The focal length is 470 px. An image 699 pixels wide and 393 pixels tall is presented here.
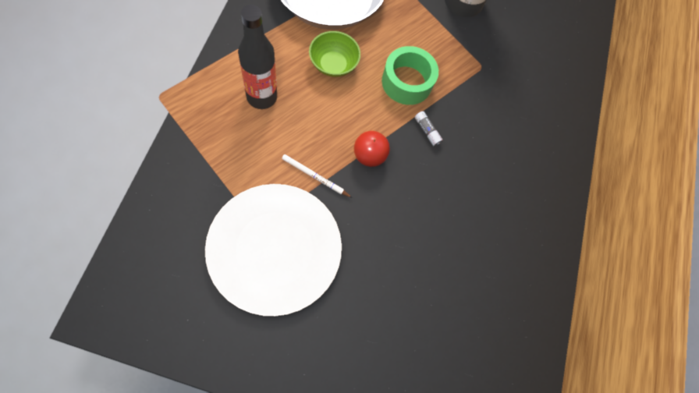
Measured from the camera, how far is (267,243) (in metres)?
0.822

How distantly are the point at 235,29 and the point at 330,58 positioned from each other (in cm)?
20.3

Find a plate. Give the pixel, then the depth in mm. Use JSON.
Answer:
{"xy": [273, 249], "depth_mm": 819}

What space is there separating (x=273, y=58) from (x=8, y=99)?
1359 mm

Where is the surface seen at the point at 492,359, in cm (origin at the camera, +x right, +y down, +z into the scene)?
(24.1, 27.4, 80.1)

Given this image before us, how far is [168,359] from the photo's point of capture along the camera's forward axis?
29.45 inches

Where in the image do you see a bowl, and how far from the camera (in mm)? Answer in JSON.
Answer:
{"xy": [334, 53], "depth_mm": 968}

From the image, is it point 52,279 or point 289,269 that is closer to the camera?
point 289,269

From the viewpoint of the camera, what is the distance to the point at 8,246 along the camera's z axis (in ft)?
4.871

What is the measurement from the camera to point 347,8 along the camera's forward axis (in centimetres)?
101.0

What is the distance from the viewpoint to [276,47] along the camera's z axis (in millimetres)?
964

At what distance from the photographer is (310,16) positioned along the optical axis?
0.993 metres

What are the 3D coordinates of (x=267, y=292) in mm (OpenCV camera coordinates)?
(-136, 160, 790)

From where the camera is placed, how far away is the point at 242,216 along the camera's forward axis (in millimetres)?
828

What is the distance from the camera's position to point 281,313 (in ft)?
2.532

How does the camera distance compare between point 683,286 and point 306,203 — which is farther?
point 306,203

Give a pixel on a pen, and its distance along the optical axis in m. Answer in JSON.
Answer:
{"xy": [315, 175], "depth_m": 0.868}

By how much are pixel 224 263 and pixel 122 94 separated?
3.891 ft

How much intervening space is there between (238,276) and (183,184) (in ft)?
0.647
